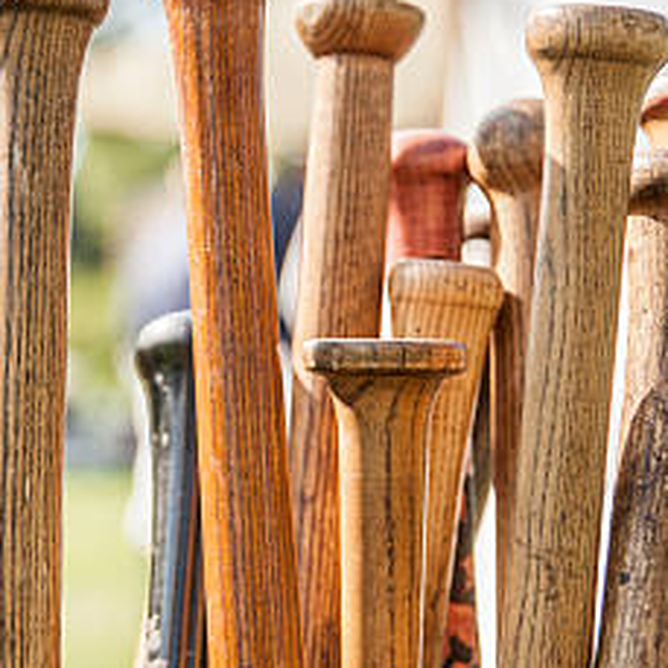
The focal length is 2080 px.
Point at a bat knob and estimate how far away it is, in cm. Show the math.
Position in the image: (383, 357)
Edge pixels: (301, 354), (462, 357)
Size in the image = sqrt((462 - 301)^2 + (357 - 354)^2) = 161 px
Actual size: about 5.7 cm
Distance from the camera = focal length * actual size / size in the image = 2080 * 5.7 / 161 = 73.6 cm
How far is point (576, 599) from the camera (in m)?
0.729
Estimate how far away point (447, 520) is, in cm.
82.4
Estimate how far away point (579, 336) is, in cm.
72.3
